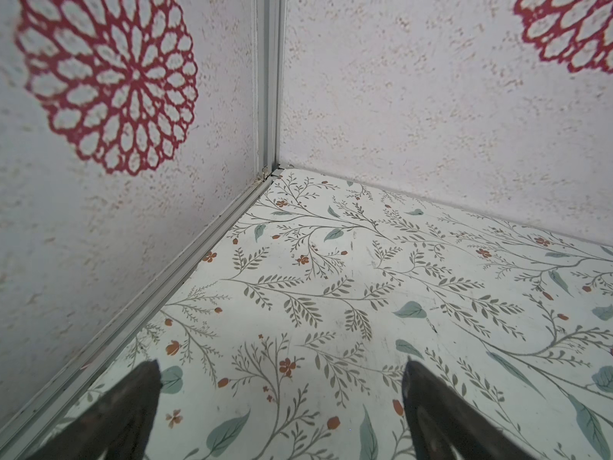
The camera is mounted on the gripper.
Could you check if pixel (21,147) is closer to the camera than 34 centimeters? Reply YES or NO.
YES.
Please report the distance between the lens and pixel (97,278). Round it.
24 centimeters.
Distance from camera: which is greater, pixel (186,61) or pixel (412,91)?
Pixel (412,91).
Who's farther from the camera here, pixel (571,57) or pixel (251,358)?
Pixel (571,57).
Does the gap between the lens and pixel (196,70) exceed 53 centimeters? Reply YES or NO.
NO.
